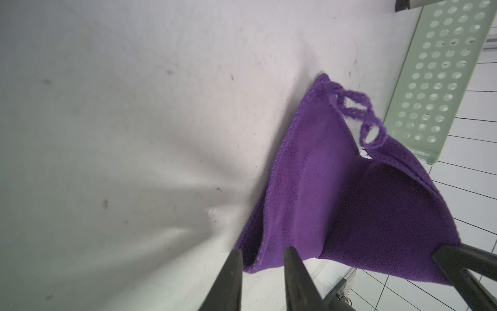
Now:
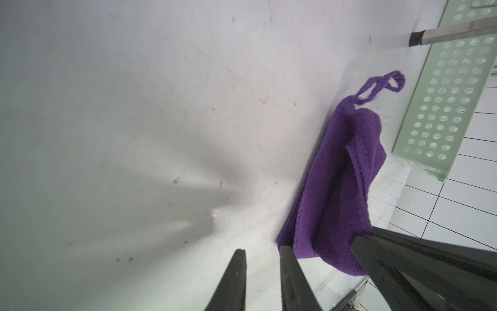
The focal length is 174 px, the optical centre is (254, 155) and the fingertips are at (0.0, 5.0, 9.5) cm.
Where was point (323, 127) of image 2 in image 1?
[288, 112]
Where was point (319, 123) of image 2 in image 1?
[279, 105]
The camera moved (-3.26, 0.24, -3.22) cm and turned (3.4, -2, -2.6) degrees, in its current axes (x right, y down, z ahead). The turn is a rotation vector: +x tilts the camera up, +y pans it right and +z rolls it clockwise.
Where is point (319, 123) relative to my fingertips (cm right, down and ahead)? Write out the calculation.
Same point in image 1: (279, 105)
Lens distortion: small
Corrected for the turn = (279, 105) rotated by (-3.4, 2, 2.6) degrees = (287, 117)
Parallax in x = 287 - 319 = -32 px
Pixels from centre = 287 - 254 = 33 px
Depth = (focal length × move right - pixels from centre × move ahead) / parallax = (174 × (-3.26) - 33 × (-3.22)) / (-32) = (-567.24 - (-106.26)) / (-32) = -460.98 / (-32) = 14.4 cm
Right of the camera = (x - centre x) × depth / focal length = (319 - 254) × 14.4 / 174 = 5.4 cm
Down from the camera = (y - centre y) × depth / focal length = (123 - 155) × 14.4 / 174 = -2.6 cm
Offset = (right, down, depth) - fingertips = (5.4, -2.6, 14.4) - (0.0, 5.0, 9.5) = (5.4, -7.6, 4.9) cm
Between the fingers? no
